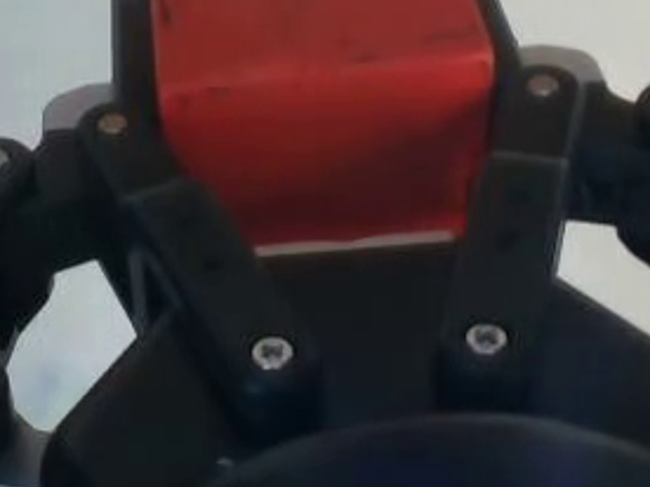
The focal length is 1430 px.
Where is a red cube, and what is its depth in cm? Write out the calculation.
Pixel: (316, 59)
Edge pixels: (157, 84), (495, 57)
Size in pixels = √((495 − 157)² + (84 − 57)²) = 339 px
Physical size ≈ 4.1 cm
Depth = focal length × physical size / size in pixels = 1430 × 4.1 / 339 = 17.3 cm
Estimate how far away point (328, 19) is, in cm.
18.3
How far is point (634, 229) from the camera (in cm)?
18.7
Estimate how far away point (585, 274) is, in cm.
76.9
